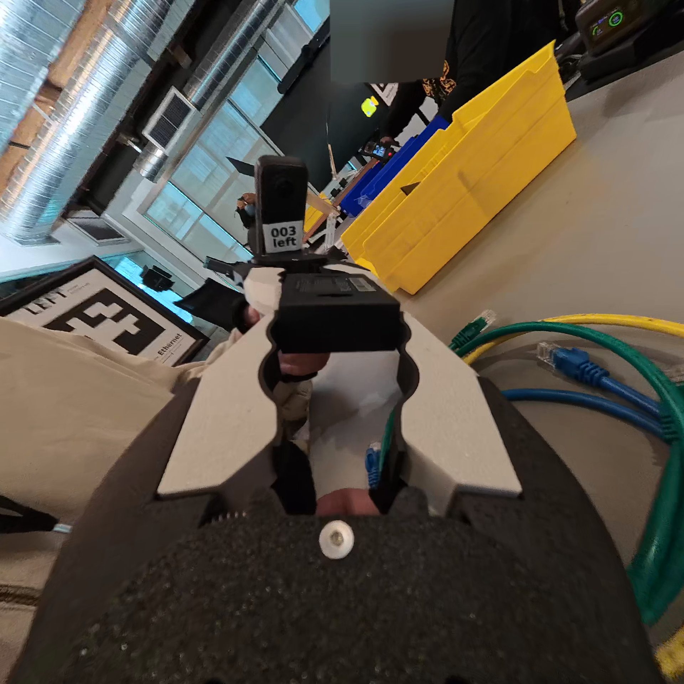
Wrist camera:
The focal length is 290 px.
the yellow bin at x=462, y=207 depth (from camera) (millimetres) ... 352
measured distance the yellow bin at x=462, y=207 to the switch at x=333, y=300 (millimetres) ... 309
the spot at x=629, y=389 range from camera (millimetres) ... 140
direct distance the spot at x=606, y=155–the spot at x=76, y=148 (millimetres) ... 3986
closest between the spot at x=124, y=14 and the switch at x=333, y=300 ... switch at x=333, y=300
